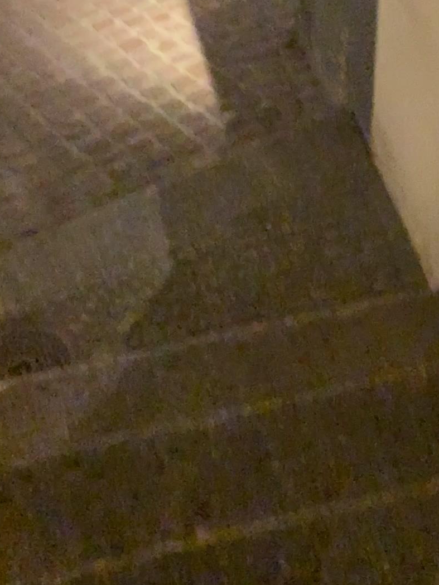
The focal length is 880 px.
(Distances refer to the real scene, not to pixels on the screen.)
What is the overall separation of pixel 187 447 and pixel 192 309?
26.5 inches

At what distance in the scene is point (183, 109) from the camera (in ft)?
10.3

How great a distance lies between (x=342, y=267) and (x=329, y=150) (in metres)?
0.54

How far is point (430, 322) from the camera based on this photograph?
6.46 ft

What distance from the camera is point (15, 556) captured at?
1479mm

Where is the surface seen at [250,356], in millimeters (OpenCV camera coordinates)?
(73, 149, 2081)

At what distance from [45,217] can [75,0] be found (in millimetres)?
1467

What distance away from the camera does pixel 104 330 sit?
7.38ft

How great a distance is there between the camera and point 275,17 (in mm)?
3583

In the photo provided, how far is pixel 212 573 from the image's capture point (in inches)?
50.3

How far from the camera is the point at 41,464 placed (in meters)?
1.67

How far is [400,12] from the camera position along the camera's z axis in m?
2.09

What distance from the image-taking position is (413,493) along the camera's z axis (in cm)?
145

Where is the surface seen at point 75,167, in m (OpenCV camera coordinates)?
(-0.47, -0.41, 2.92)

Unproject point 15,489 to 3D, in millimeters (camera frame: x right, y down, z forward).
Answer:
(-360, 350, 1609)
